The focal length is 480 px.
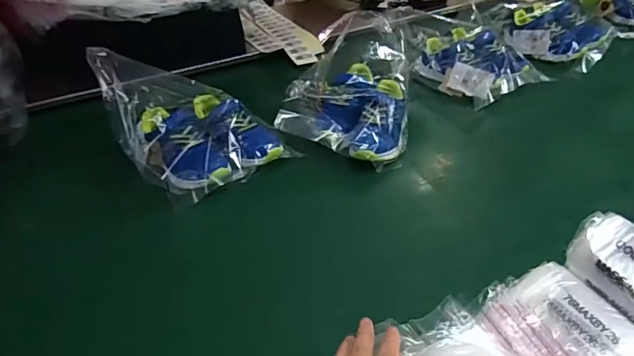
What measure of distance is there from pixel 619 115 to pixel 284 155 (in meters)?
0.58

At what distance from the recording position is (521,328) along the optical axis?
0.43 m

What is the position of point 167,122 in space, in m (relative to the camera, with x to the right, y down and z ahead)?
(-0.212, -0.080, 0.725)

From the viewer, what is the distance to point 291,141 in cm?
81.3

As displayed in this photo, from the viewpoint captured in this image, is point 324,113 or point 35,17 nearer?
point 324,113

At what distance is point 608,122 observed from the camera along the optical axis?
0.77 m

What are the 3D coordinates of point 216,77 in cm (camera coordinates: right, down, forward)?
(-20.3, -20.7, 103.0)

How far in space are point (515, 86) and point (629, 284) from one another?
1.682ft

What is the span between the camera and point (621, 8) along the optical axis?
110.2 centimetres

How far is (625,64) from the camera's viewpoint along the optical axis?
0.99 m

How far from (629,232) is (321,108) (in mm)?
468

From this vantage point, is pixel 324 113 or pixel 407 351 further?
pixel 324 113

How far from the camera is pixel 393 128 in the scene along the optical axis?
75.4cm

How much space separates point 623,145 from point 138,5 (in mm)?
860

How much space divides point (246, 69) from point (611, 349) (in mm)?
851

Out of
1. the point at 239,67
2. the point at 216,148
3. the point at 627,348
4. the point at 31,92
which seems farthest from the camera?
the point at 239,67

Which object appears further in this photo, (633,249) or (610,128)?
(610,128)

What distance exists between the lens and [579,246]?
1.553 feet

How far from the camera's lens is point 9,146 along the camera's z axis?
82.1 cm

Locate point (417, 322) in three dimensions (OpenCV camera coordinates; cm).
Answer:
(10.5, 15.0, 48.7)

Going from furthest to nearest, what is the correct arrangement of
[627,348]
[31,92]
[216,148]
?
1. [31,92]
2. [216,148]
3. [627,348]

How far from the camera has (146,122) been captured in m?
0.76

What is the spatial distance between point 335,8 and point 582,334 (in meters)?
1.11
